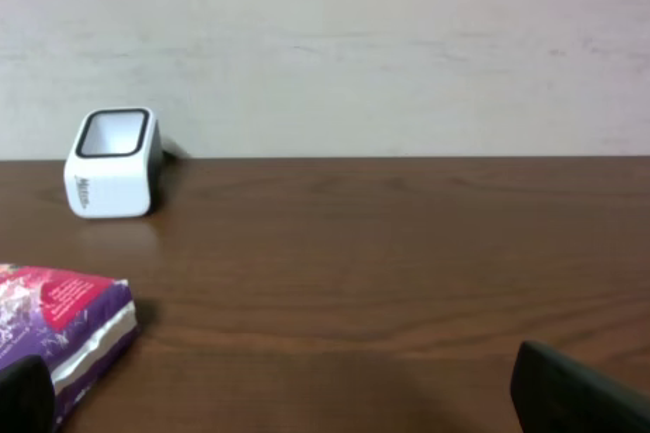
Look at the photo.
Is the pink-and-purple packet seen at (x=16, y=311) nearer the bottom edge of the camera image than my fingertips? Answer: no
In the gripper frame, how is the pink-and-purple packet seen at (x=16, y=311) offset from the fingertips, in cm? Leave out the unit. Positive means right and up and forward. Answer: [-15.7, -9.2, 15.6]
